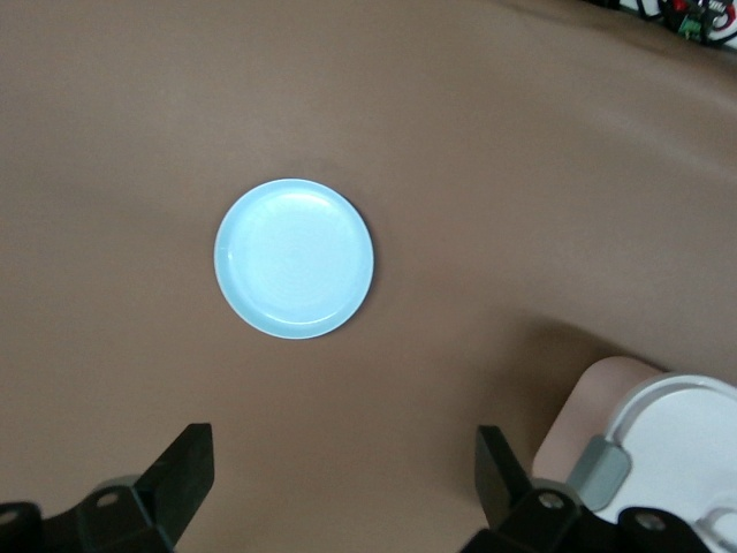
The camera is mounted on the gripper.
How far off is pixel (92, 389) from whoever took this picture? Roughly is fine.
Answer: Roughly 57 cm.
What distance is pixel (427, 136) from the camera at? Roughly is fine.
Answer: Roughly 50 cm.
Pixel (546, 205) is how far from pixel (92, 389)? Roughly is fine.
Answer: Roughly 61 cm.
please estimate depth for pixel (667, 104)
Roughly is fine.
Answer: Roughly 48 cm.
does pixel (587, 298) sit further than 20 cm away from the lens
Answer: Yes.
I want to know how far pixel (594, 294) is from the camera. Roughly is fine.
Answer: Roughly 52 cm.
